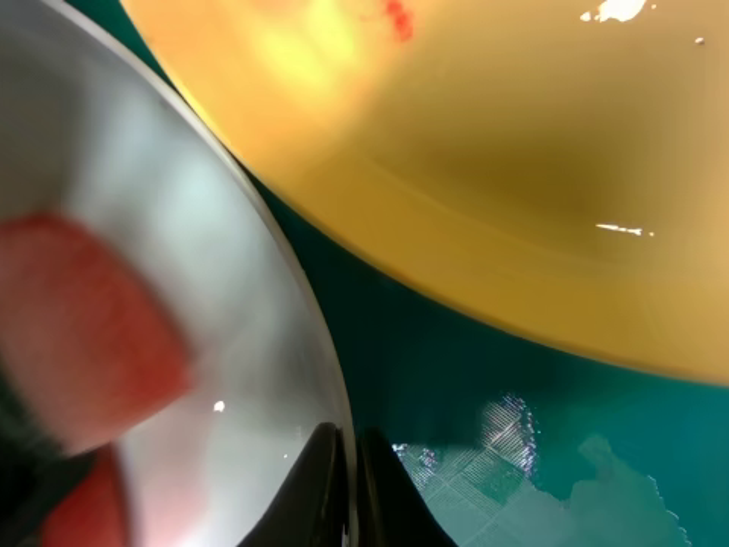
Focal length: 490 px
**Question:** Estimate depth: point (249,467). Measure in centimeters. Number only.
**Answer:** 10.8

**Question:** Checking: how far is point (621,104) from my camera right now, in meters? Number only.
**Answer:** 0.082

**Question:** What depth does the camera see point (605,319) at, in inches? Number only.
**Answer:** 3.4

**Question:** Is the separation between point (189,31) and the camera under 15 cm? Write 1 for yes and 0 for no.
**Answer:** 1

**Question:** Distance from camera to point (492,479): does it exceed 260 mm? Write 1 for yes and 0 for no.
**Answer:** 0

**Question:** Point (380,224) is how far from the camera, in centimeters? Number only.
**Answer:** 9.2

